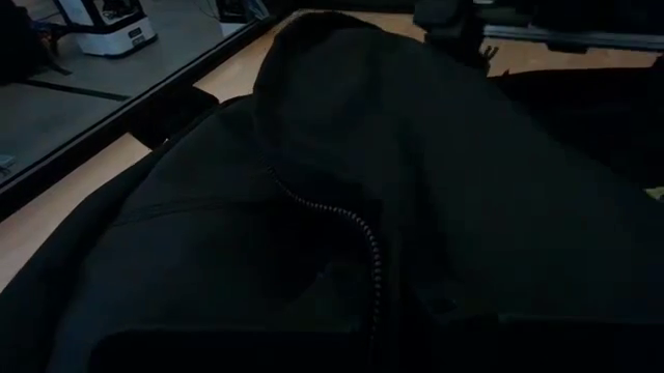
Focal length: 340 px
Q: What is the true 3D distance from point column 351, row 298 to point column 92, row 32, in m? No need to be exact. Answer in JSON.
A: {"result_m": 3.91}
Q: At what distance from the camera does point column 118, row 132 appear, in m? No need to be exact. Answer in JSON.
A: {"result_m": 0.37}
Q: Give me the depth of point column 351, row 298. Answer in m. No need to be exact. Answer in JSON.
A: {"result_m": 0.06}
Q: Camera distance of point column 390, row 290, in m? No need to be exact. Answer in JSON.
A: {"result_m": 0.08}
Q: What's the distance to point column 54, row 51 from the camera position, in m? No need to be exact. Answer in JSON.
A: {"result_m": 3.20}
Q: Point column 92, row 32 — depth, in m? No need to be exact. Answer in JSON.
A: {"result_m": 2.98}
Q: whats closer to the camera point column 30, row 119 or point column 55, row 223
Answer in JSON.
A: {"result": "point column 55, row 223"}
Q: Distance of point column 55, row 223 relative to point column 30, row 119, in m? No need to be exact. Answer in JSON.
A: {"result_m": 2.91}
